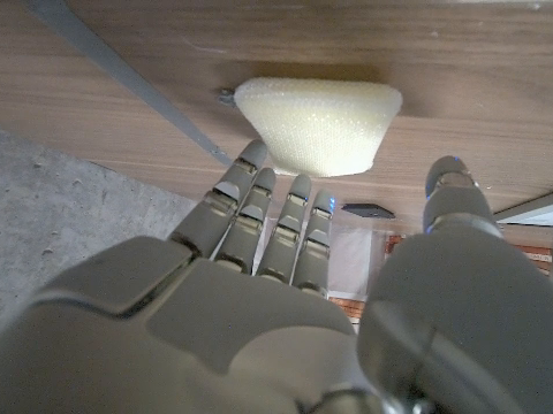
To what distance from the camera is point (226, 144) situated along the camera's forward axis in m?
0.228

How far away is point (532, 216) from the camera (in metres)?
0.294

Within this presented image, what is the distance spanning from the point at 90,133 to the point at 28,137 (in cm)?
10.1

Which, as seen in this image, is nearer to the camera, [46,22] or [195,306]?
[195,306]

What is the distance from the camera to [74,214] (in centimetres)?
36.3

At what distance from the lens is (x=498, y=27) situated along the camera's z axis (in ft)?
0.266

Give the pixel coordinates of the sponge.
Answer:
(319, 122)

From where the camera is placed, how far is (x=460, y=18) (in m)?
0.081

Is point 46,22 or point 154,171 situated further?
point 154,171

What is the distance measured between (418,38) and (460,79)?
0.032m

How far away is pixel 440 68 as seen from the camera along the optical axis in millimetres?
102

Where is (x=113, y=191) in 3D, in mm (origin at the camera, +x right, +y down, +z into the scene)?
(-255, -22, 421)

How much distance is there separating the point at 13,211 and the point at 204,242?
1.081 feet

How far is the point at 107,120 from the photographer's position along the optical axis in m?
0.212

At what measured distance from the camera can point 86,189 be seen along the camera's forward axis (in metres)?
0.378

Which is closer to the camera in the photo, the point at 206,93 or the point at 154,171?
the point at 206,93

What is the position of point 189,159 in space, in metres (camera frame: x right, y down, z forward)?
(-0.094, -0.048, 0.288)

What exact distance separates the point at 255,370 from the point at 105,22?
13.5cm
